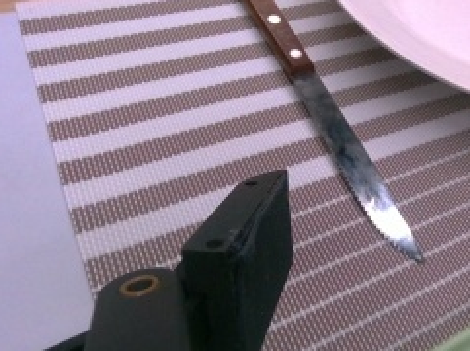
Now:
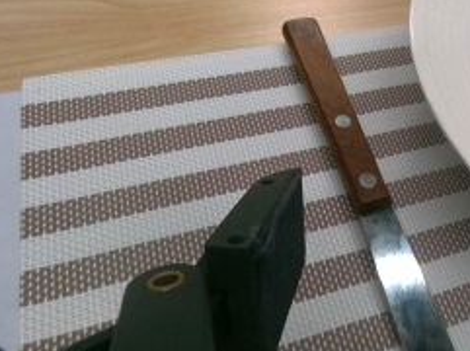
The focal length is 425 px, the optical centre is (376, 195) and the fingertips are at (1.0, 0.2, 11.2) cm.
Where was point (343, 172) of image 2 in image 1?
[277, 52]
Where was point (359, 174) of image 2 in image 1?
[290, 49]
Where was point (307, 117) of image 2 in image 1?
[247, 25]
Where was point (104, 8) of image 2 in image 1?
out of view
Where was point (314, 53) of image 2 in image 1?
out of view
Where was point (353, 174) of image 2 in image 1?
[285, 50]
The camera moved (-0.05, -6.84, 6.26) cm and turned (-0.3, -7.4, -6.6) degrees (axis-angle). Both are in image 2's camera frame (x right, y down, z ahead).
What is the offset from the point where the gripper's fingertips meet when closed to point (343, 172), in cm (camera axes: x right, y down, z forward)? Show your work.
Match in image 1: (277, 52)
Lens distortion: small
Corrected for the turn = (277, 52) rotated by (0.3, 7.4, 6.6) degrees = (350, 45)
Parallax in y = 45 − 172 = -127 px
Pixels from centre = 45 − 195 = -150 px
Depth = (focal length × move down − pixels from centre × move ahead) ÷ parallax = (425 × (-6.84) − (-150) × 6.26) ÷ (-127) = (-2907 − (-939)) ÷ (-127) = -1968 ÷ (-127) = 15.5 cm
Right of the camera = (x − centre x) × depth ÷ focal length = (343 − 376) × 15.5 ÷ 425 = -1.2 cm
Down from the camera = (y − centre y) × depth ÷ focal length = (172 − 195) × 15.5 ÷ 425 = -0.8 cm
From the fingertips = (right, down, depth) − fingertips = (-1.2, -0.8, 15.5) − (1.0, 0.2, 11.2) = (-2.2, -1.0, 4.3) cm
Between the fingers? no
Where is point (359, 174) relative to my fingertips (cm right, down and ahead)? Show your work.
Match in image 1: (290, 49)
Lens distortion: small
Corrected for the turn = (290, 49) rotated by (0.3, 7.4, 6.6) degrees = (363, 43)
Parallax in y = 43 − 174 = -131 px
Pixels from centre = 43 − 195 = -152 px
Depth = (focal length × move down − pixels from centre × move ahead) ÷ parallax = (425 × (-6.84) − (-152) × 6.26) ÷ (-131) = (-2907 − (-951.52)) ÷ (-131) = -1955.48 ÷ (-131) = 14.9 cm
Right of the camera = (x − centre x) × depth ÷ focal length = (359 − 376) × 14.9 ÷ 425 = -0.6 cm
Down from the camera = (y − centre y) × depth ÷ focal length = (174 − 195) × 14.9 ÷ 425 = -0.7 cm
From the fingertips = (right, down, depth) − fingertips = (-0.6, -0.7, 14.9) − (1.0, 0.2, 11.2) = (-1.6, -0.9, 3.7) cm
Between the fingers? no
